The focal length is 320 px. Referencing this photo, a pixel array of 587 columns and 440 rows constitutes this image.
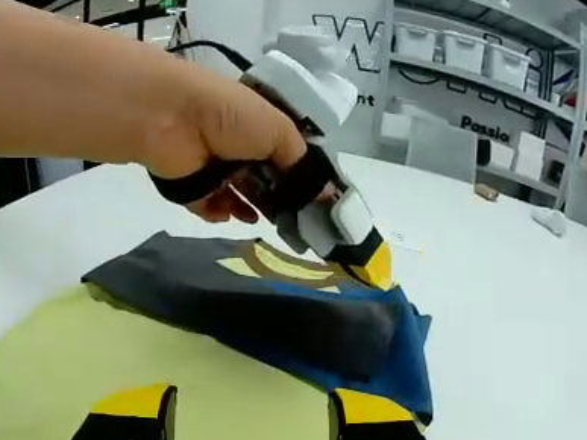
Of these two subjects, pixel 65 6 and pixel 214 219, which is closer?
pixel 214 219

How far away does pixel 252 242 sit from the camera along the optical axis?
1.337 feet

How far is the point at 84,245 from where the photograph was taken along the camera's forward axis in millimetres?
362

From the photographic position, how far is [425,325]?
29.7 cm

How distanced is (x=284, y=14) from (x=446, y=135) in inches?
65.88

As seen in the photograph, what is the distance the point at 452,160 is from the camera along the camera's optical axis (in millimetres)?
1701

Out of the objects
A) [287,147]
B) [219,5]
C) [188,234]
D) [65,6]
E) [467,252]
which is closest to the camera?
[287,147]

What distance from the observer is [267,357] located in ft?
0.80

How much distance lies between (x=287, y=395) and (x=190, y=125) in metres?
0.20

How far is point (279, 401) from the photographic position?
20.7 cm

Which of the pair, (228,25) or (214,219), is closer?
(214,219)

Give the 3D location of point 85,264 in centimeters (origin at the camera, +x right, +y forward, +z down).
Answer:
(-24.7, 32.3, 5.1)

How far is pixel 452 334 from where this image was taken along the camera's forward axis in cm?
29.8

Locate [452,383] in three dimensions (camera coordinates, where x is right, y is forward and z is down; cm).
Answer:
(15.0, 23.7, 14.0)

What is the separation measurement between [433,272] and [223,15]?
2573 mm

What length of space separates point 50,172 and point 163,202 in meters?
2.04

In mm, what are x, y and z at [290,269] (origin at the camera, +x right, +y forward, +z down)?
(-3, 370, 57)

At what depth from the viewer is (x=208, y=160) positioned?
175 millimetres

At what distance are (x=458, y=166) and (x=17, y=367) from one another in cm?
199.9

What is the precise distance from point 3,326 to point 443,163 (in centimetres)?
195.7

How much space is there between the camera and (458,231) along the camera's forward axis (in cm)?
56.3

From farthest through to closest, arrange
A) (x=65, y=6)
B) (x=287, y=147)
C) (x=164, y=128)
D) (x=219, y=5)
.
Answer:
(x=65, y=6)
(x=219, y=5)
(x=287, y=147)
(x=164, y=128)

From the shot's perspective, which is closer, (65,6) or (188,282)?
(188,282)
